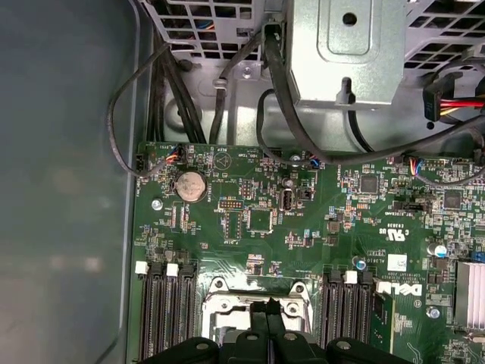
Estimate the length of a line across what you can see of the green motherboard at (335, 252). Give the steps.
Physical size: about 23.5 cm
Endpoints: (133, 252), (477, 253)
Size in pixels = sqrt((477 - 133)^2 + (253 - 252)^2) = 344 px
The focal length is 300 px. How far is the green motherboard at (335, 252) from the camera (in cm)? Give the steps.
Distance from the camera = focal length * physical size / size in pixels = 300 * 23.5 / 344 = 20.5 cm
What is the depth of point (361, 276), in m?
0.193
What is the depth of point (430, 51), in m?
0.186
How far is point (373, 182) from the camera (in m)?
0.207
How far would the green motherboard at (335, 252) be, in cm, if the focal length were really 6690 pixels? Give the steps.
Distance from the camera = focal length * physical size / size in pixels = 6690 * 23.5 / 344 = 457.0 cm
